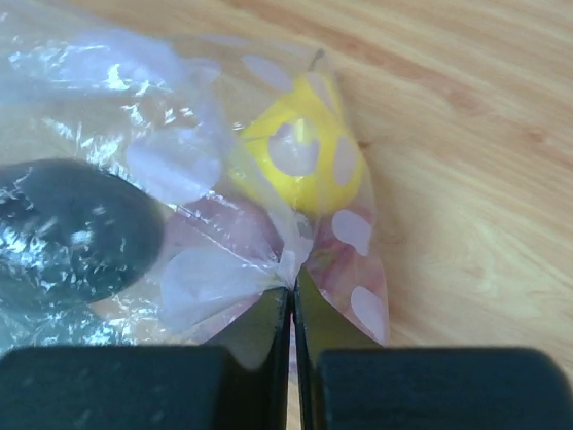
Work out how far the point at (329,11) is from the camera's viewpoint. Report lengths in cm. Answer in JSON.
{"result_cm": 29.1}
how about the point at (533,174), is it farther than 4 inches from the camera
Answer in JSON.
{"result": true}
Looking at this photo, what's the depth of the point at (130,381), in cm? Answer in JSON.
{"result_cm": 3.2}
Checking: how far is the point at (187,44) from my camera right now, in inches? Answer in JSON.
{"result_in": 12.3}
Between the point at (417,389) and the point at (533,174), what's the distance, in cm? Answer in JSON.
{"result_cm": 25.0}
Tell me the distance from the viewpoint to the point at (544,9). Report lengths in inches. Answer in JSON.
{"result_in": 9.8}
